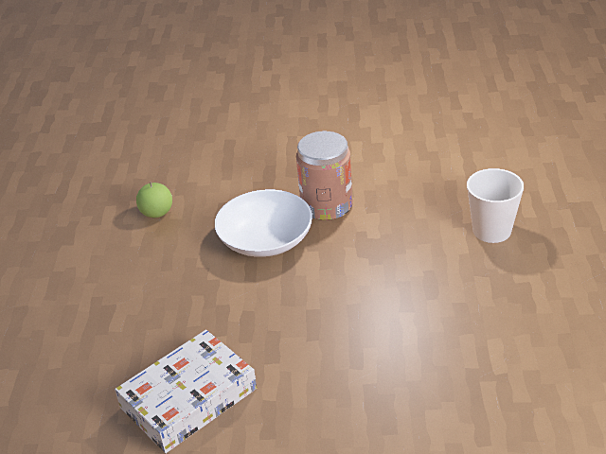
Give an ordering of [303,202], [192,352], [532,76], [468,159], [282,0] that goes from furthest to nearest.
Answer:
1. [282,0]
2. [532,76]
3. [468,159]
4. [303,202]
5. [192,352]

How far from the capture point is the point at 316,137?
152.9cm

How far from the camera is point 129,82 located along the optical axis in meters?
1.974

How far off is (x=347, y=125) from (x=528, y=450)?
31.51 inches

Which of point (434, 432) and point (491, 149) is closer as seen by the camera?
point (434, 432)

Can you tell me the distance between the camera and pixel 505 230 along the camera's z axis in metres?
1.469

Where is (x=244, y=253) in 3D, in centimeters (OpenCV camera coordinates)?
(-9.2, 4.3, 146.9)

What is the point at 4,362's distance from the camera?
1.361 m

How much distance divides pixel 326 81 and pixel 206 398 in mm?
886

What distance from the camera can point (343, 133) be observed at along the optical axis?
5.781 feet

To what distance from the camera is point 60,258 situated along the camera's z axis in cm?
153.6

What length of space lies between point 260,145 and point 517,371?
701mm

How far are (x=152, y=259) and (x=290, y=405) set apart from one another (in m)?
0.392

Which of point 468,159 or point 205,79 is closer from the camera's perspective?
point 468,159

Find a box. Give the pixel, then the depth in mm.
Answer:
(186, 390), 1240 mm

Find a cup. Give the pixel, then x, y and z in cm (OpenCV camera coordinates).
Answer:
(493, 214), at (29.5, -2.0, 143.9)

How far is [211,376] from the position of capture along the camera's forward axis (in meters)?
1.255

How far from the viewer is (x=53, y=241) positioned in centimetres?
157.3

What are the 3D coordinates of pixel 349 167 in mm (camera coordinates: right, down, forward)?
(77, -97, 1526)
